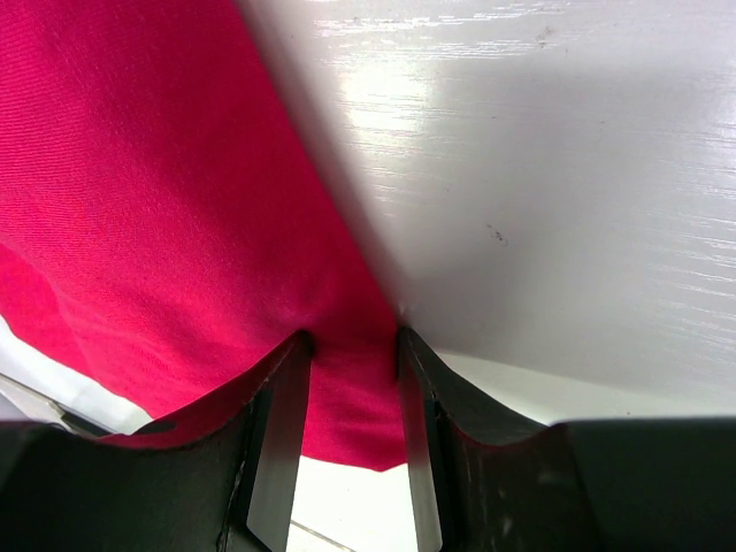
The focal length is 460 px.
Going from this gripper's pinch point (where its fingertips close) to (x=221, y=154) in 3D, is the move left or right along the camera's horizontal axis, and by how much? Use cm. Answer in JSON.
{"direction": "left", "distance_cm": 3.3}

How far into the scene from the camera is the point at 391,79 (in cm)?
9.6

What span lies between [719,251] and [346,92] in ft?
0.28

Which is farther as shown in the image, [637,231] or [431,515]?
[637,231]

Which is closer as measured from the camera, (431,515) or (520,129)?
(431,515)

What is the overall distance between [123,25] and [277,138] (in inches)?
1.57

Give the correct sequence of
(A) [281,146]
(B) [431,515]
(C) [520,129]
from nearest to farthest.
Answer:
(B) [431,515] < (C) [520,129] < (A) [281,146]

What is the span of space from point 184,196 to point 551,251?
0.10 m

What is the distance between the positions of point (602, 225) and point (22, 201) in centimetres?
17.3

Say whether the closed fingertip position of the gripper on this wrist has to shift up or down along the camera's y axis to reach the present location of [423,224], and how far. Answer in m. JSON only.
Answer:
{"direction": "up", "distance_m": 0.033}

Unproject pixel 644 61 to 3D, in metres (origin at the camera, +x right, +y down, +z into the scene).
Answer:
(0.045, -0.036, 0.074)

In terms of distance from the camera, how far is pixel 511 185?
0.10 m

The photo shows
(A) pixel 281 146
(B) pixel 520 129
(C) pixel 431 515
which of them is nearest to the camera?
(C) pixel 431 515

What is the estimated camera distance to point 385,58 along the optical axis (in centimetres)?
9.3

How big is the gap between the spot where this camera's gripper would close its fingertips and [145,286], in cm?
7.5

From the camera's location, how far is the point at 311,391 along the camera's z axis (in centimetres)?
16.6

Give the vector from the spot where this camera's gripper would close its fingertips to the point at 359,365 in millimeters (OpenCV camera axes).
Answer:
(2, 9, 2)

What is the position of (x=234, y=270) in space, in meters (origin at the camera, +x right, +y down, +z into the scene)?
(-0.041, -0.003, 0.136)

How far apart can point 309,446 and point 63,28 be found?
6.43 inches

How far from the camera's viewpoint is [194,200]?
0.405ft

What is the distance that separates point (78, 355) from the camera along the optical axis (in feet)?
0.80

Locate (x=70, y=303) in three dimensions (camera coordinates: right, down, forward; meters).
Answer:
(-0.128, 0.010, 0.192)

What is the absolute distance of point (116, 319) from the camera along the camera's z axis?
178 mm

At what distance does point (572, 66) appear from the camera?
79 millimetres

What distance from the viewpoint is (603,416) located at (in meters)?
0.14

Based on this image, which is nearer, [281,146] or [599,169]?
[599,169]
